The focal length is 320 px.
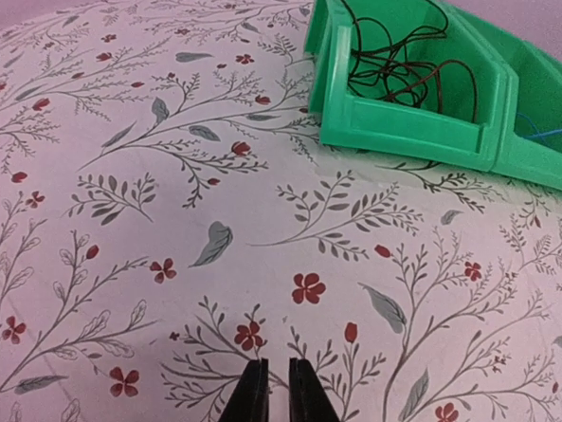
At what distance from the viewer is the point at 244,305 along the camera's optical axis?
0.459 feet

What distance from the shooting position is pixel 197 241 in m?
0.15

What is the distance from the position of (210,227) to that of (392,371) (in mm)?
113

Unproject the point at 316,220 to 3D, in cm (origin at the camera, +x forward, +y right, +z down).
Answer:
(17.2, 1.9, 0.5)

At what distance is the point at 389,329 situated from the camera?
14.3cm

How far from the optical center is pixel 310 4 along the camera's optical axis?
364 mm

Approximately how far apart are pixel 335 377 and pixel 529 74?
0.33m

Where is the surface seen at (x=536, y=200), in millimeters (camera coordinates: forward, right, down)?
(220, 222, -8)

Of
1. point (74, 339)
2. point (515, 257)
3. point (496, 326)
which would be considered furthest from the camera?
point (515, 257)

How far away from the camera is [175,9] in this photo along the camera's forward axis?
0.996ft

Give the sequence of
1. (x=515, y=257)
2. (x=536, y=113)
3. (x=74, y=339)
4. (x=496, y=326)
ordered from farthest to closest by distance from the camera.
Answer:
(x=536, y=113)
(x=515, y=257)
(x=496, y=326)
(x=74, y=339)

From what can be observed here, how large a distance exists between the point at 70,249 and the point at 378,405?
0.16 meters

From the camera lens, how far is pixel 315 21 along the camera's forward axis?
241mm

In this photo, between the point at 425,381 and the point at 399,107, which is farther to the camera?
the point at 399,107

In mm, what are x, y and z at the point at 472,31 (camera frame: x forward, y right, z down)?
(197, 151, -141)

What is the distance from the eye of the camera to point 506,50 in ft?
0.86

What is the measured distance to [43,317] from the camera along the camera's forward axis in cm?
11.7

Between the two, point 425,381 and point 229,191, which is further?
point 229,191

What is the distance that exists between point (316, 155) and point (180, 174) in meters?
0.08

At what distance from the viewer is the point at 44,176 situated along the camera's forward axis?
0.16 meters

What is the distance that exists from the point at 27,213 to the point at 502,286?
0.937 ft

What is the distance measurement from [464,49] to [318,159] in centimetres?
14.1
